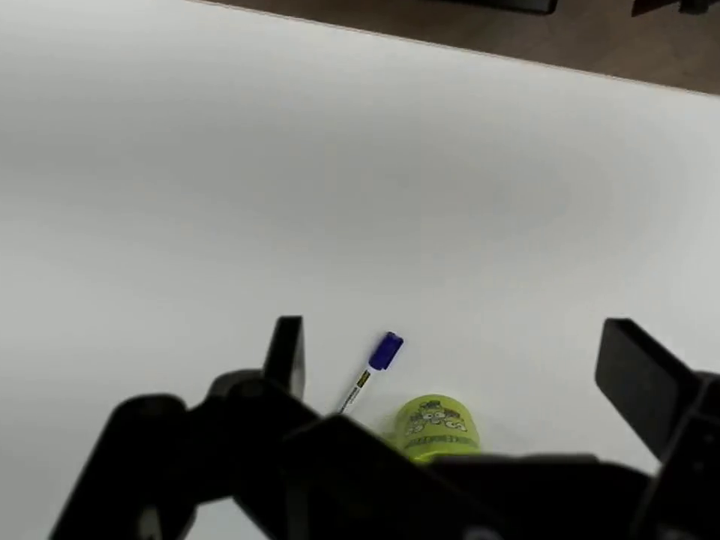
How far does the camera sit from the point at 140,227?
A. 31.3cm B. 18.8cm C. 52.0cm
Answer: C
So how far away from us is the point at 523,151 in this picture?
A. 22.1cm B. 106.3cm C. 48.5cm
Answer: C
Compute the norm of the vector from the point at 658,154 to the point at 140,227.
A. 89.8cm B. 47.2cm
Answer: B
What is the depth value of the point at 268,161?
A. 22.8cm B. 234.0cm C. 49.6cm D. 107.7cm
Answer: C
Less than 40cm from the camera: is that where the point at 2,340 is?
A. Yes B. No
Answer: B
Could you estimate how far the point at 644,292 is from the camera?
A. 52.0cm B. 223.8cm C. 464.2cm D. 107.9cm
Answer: A
